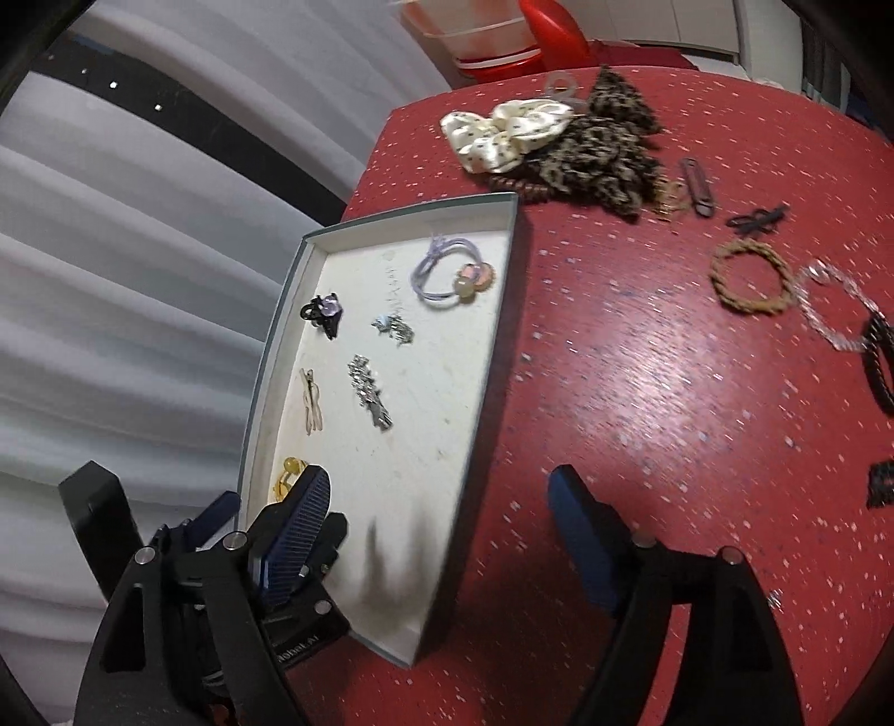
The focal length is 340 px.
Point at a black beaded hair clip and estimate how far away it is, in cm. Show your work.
Location: (324, 311)
Edges: (315, 327), (337, 298)
Apparent span = √((337 − 315)² + (327 − 298)²) = 36 px
Actual span ≈ 3.0 cm
Depth = focal length × actual span ÷ apparent span = 340 × 3.0 ÷ 36 = 28.3 cm
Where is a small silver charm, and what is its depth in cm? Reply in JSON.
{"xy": [361, 379], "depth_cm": 24.8}
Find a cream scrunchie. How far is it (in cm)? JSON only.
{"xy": [491, 144], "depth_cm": 20.1}
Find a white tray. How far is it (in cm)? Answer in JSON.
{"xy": [408, 485], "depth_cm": 21.0}
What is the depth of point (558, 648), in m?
0.14
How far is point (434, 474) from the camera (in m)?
0.20
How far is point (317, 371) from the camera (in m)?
0.28
